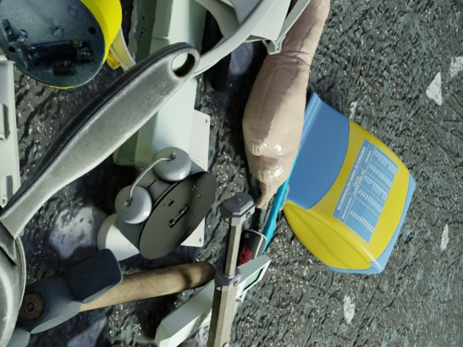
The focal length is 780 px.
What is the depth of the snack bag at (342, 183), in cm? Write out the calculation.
Opposite edges: (366, 129), (329, 267)
Actual span across the view ≈ 18.9 cm
Span in pixels = √((366 - 329)² + (267 - 129)²) = 143 px
Depth = focal length × actual span / span in pixels = 780 × 18.9 / 143 = 103.1 cm
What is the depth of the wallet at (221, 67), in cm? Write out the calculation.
Opposite edges: (209, 12), (215, 91)
Actual span across the view ≈ 7.5 cm
Span in pixels = √((215 - 209)² + (91 - 12)²) = 79 px
Depth = focal length × actual span / span in pixels = 780 × 7.5 / 79 = 74.1 cm
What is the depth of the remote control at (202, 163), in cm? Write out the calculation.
Opposite edges: (201, 112), (193, 246)
Actual span across the view ≈ 13.4 cm
Span in pixels = √((201 - 193)² + (246 - 112)²) = 134 px
Depth = focal length × actual span / span in pixels = 780 × 13.4 / 134 = 78.0 cm
